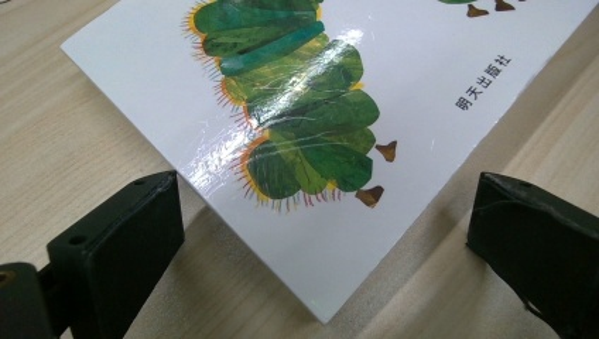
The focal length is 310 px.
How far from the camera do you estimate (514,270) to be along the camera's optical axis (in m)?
0.074

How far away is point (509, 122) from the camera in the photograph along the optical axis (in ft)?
0.385

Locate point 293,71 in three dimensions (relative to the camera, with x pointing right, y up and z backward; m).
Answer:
(-0.002, 0.032, -0.101)

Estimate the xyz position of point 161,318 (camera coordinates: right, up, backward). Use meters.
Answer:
(-0.040, -0.043, -0.089)

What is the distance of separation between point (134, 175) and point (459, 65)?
0.367 feet

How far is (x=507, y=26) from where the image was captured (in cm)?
9.6

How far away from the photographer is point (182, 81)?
10.3cm

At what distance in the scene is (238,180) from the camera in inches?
3.25

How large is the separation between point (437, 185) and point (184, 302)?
0.262 feet

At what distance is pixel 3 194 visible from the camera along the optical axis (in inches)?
4.11

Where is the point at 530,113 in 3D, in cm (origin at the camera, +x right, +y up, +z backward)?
(9.0, 2.2, -11.9)

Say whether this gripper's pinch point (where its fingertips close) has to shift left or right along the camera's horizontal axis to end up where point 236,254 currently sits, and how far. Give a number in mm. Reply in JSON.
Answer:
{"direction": "left", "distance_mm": 29}

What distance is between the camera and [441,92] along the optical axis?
89mm

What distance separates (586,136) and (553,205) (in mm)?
74

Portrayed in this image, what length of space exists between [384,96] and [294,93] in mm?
27

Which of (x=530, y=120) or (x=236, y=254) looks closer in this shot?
(x=236, y=254)

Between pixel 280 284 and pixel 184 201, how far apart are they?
42 millimetres

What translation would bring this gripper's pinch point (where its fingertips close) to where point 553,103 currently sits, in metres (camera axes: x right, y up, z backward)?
(0.091, 0.034, -0.007)

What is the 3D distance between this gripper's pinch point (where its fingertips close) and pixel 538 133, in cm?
8.4

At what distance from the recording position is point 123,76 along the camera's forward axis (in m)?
0.101

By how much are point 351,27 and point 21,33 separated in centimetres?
14.4

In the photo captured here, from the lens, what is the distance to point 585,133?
11.5cm

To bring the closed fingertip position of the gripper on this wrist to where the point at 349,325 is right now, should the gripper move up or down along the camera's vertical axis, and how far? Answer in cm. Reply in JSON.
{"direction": "down", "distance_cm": 3.7}

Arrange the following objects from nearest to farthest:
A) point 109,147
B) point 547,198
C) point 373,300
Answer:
point 547,198
point 373,300
point 109,147

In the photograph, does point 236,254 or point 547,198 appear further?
point 236,254

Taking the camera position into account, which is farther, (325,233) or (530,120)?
(530,120)

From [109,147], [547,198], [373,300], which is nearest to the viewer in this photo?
[547,198]
